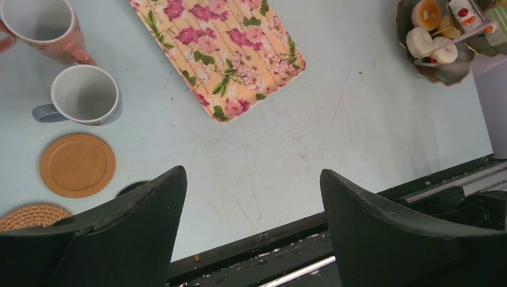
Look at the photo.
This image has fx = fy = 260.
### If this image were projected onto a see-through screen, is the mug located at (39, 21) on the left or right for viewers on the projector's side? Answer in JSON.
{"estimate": "left"}

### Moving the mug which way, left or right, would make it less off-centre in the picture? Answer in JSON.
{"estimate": "right"}

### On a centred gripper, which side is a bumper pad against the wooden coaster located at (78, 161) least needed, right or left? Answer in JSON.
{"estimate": "right"}

